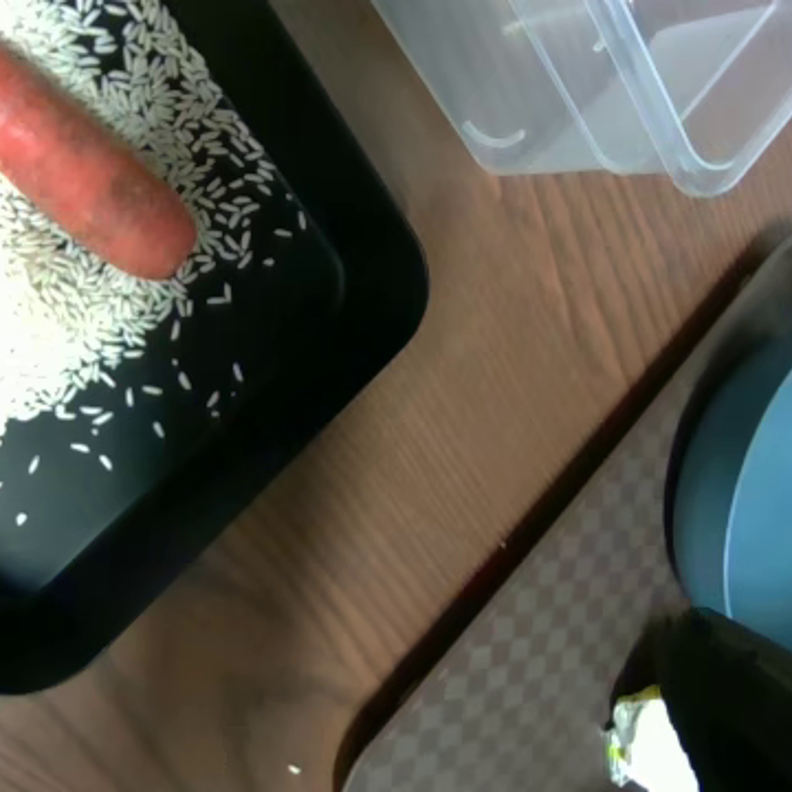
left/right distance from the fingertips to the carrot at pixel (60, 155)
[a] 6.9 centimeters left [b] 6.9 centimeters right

[a]

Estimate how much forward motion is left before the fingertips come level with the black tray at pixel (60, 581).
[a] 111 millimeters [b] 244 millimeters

[a]

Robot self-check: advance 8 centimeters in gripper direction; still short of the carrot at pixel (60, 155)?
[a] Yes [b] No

[a]

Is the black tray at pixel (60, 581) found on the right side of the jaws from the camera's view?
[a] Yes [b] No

[b]

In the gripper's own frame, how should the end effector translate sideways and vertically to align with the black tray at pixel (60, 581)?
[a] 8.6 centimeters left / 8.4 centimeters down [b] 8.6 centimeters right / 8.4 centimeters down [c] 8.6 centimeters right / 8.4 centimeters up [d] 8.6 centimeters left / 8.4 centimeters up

[a]

